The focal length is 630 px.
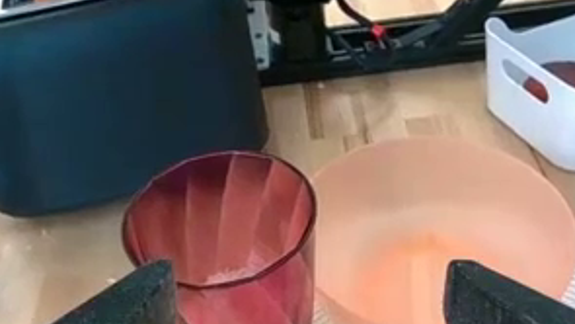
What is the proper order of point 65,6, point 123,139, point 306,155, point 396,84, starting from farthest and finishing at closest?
point 396,84, point 306,155, point 123,139, point 65,6

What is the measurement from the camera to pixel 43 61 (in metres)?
0.436

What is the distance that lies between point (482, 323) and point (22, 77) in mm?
417

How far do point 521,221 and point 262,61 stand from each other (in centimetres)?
31.1

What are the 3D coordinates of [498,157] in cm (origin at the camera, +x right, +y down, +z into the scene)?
(14.3, -0.3, 43.9)

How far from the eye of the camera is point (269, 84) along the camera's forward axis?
0.647 m

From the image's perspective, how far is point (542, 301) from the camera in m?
0.089

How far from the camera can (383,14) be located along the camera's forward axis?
28.73 inches

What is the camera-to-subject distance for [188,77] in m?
0.473

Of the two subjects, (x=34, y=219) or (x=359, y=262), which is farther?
(x=34, y=219)

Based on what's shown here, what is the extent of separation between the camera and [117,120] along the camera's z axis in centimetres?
47.7

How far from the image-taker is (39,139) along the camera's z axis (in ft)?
1.543

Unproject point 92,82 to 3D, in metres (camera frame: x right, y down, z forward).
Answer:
(-0.143, -0.057, 0.455)

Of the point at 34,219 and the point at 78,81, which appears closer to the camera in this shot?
the point at 78,81

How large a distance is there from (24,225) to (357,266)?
28.4cm

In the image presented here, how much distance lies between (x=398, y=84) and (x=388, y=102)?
1.21 inches

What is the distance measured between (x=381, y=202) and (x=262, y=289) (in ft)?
0.737

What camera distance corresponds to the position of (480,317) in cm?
9.3

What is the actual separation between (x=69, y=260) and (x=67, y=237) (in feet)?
0.087

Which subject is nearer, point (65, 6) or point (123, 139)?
point (65, 6)

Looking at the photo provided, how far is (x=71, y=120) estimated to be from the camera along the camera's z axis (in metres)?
0.467

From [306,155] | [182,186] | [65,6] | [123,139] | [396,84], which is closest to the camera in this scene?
[182,186]

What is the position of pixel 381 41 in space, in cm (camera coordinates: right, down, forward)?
(9.3, -12.1, 64.5)
